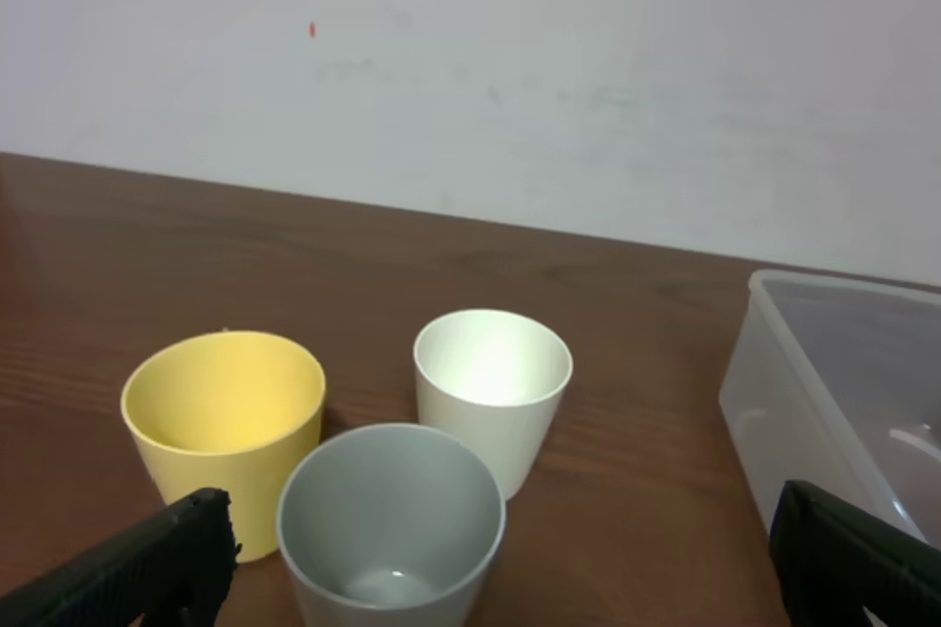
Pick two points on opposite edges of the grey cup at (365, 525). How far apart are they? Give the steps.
Actual size ≈ 7.6 cm
Edge pixels: (277, 525), (504, 525)
Apparent size = 504 − 277 = 227 px
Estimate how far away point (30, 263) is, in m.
0.433
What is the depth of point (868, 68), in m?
0.513
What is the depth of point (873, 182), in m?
0.567
